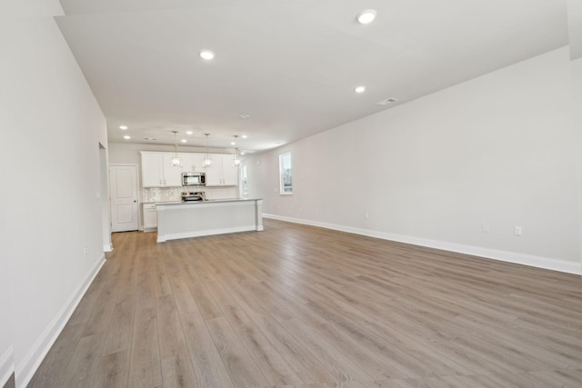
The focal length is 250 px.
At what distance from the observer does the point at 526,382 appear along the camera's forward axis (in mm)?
1423

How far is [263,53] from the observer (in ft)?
9.75

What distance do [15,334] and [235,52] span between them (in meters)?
3.05

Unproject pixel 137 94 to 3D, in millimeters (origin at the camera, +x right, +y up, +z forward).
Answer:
(-2499, 1616, 4062)

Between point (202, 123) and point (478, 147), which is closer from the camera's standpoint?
point (478, 147)

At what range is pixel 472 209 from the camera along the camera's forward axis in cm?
400

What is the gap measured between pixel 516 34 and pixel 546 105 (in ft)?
3.65

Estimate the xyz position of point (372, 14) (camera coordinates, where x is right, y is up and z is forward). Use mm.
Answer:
(773, 1702, 2367)

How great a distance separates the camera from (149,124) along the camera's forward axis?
587 centimetres

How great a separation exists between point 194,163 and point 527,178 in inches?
330

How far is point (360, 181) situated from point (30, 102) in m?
5.61

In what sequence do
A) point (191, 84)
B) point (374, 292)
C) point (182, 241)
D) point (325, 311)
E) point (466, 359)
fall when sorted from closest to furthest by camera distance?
point (466, 359) < point (325, 311) < point (374, 292) < point (191, 84) < point (182, 241)

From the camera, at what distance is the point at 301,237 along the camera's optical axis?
5.95 m

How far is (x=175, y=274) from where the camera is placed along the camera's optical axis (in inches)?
135

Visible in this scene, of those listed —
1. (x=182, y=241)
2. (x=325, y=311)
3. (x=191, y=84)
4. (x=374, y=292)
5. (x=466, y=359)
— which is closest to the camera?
(x=466, y=359)

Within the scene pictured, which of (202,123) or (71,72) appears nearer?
(71,72)

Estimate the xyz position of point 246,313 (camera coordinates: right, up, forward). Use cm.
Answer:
(-40, -110, 229)

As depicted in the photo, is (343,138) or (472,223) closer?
(472,223)

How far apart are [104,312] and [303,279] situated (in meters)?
2.08

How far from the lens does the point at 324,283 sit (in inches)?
118

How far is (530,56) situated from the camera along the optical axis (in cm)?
332

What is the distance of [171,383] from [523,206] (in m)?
4.54

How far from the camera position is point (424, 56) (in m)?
3.19
